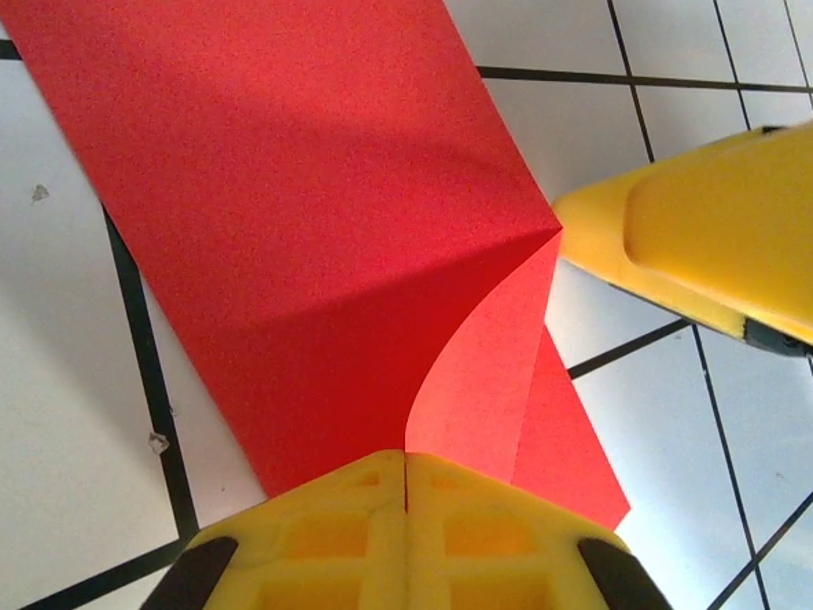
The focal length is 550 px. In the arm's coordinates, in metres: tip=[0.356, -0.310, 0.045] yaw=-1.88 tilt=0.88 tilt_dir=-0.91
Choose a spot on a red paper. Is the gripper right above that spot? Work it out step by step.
Red paper: pixel (279, 121)
Where the gripper would land: (315, 465)
Offset right in the image ≈ -0.014 m
Offset up in the image ≈ 0.079 m
Image right, in the arm's axes = (cos(yaw), sin(yaw)) = (cos(-1.88), sin(-1.88)) = (-0.304, -0.953)
Image up, in the arm's axes = (-sin(yaw), cos(yaw)) = (0.953, -0.304)
Move = offset right * image right + offset up * image up = -0.014 * (-0.304, -0.953) + 0.079 * (0.953, -0.304) = (0.080, -0.011) m
New position = tip + move = (0.356, -0.310) + (0.080, -0.011) = (0.436, -0.321) m
Length of the move = sqrt(0.080^2 + (-0.011)^2) = 0.081 m
Lined up (within 0.02 m)? 0.081 >= 0.02, so no
